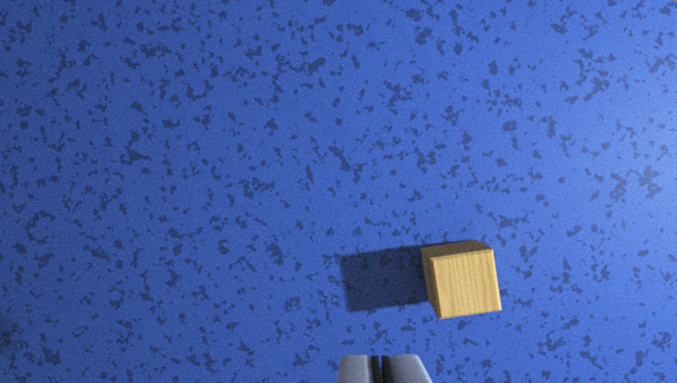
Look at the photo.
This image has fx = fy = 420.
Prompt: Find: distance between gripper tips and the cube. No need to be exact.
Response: 4 in

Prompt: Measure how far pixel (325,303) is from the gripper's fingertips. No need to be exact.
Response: 5 in

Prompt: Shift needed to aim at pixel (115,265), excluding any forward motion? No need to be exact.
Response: 6 in left, 0 in up

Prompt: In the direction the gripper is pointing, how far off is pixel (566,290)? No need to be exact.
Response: 4 in

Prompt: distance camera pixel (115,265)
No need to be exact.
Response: 10 in

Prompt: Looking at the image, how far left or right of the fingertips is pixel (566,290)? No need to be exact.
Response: 5 in right

